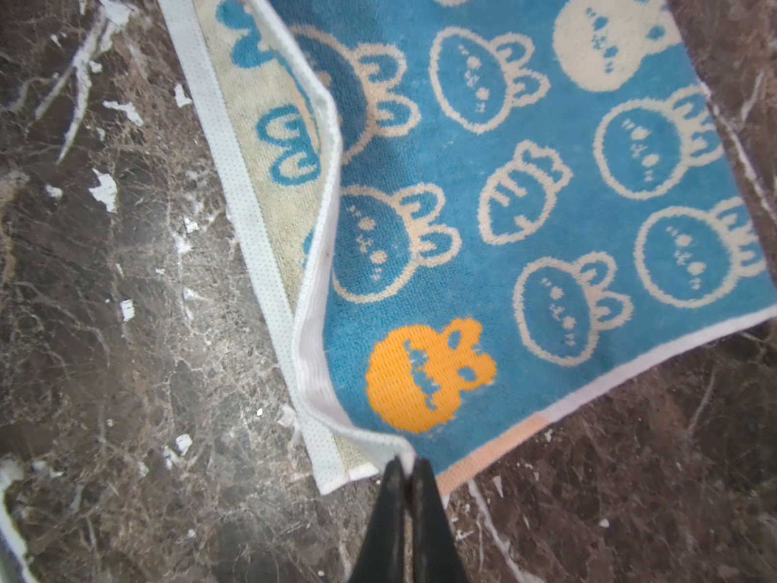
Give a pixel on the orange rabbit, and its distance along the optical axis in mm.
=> (426,375), 156 millimeters
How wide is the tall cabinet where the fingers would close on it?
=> Not visible.
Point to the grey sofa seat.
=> Grey sofa seat not found.
